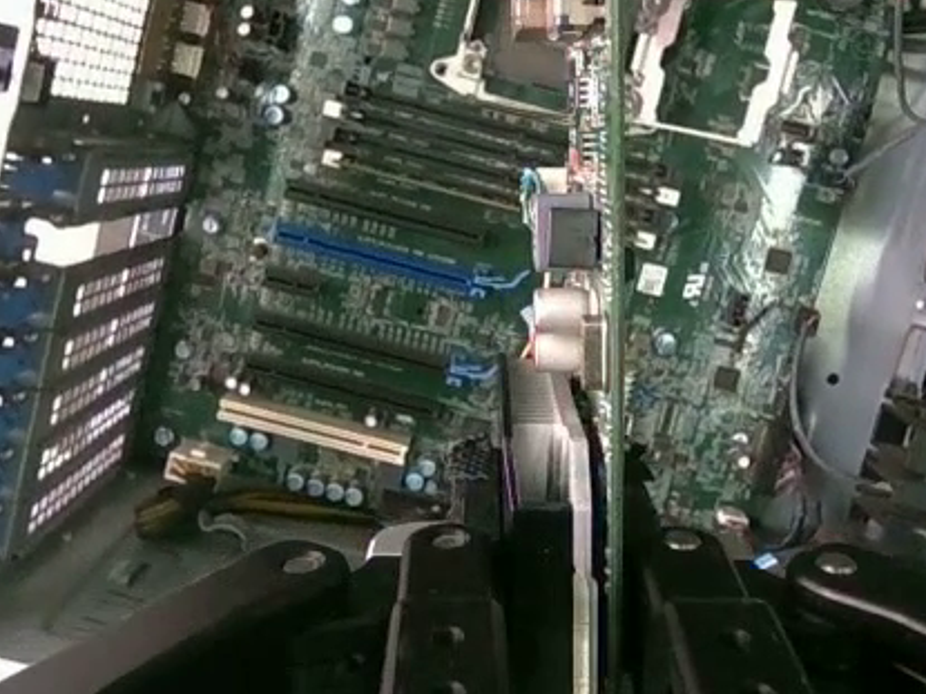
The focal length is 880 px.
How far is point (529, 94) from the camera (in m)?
0.39
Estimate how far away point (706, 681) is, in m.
0.08
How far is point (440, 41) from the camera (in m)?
0.39
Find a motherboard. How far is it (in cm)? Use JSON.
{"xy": [378, 132], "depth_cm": 38.6}
